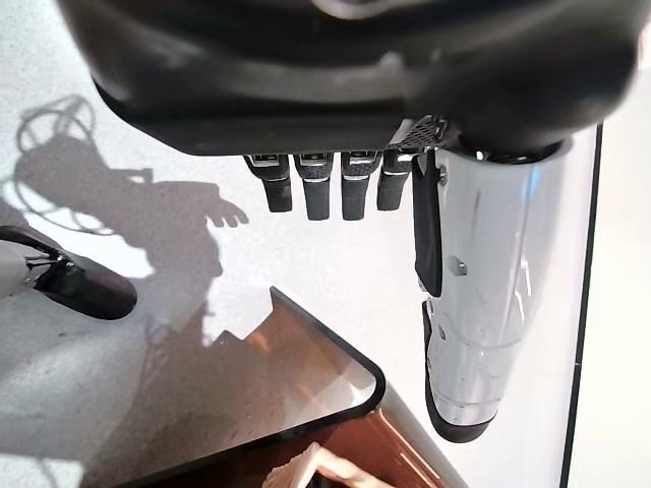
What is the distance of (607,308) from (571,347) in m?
0.203

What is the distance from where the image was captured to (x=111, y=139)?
45.2 centimetres

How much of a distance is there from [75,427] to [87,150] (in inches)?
14.22

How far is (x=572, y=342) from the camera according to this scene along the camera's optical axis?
1.317 meters

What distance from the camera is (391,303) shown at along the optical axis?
749 millimetres

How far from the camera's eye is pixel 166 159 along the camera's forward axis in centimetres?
49.0

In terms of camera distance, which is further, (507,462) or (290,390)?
(507,462)

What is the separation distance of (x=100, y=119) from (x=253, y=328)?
0.382 m

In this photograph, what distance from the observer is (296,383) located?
60.9cm

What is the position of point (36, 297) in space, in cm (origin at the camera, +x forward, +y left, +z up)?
(40.5, 36.9, -7.2)

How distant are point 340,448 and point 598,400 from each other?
1435mm

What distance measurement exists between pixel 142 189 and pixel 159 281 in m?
0.134

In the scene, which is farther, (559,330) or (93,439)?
(559,330)

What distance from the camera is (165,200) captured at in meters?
0.488

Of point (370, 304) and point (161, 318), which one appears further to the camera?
point (370, 304)

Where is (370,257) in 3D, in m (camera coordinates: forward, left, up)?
(0.717, -0.077, -0.041)

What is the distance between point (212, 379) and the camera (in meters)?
0.524

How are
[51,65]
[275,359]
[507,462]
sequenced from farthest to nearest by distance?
[507,462] → [275,359] → [51,65]

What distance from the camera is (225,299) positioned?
537 millimetres

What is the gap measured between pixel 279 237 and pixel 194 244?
143mm

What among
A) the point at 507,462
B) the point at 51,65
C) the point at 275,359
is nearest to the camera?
the point at 51,65

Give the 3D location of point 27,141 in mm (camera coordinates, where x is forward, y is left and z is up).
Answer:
(404, 378, 119)

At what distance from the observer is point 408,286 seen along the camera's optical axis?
0.781 metres
